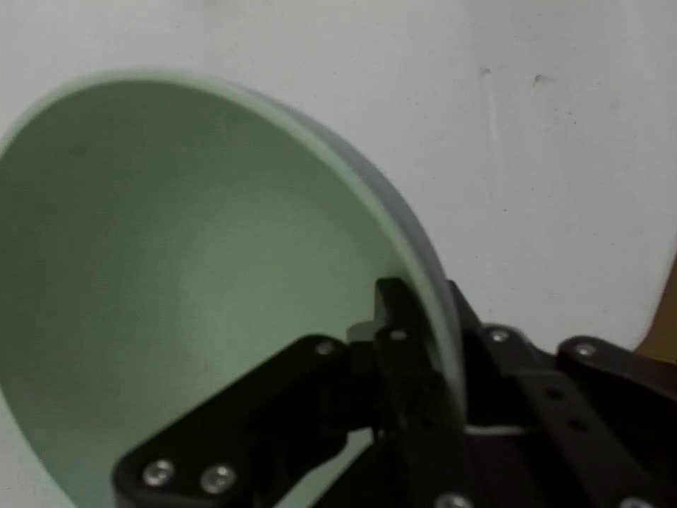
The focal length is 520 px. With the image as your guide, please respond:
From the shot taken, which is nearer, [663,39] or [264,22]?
[663,39]

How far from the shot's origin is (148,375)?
231mm

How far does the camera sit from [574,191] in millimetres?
351

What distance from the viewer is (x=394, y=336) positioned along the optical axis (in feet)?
0.415

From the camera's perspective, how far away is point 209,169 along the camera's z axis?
19.6 centimetres

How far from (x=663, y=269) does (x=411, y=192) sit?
0.574 ft

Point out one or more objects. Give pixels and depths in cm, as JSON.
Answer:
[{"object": "bowl", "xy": [173, 246], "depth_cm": 22.1}]

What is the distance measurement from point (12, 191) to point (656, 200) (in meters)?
0.355

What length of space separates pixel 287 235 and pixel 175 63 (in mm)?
300

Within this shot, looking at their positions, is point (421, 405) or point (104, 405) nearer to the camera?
point (421, 405)

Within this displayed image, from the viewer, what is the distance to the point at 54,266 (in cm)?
21.2

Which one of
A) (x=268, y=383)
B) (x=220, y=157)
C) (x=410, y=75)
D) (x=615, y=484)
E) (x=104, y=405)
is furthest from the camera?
(x=410, y=75)

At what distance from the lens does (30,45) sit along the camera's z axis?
1.585 ft

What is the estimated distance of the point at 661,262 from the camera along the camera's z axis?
1.125 feet

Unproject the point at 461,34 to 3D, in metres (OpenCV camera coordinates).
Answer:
(0.082, -0.147, 0.349)

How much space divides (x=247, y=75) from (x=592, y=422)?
383 mm

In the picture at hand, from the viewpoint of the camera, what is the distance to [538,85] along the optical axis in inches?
13.46

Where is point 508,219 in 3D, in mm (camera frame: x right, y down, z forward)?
(121, -24, 370)
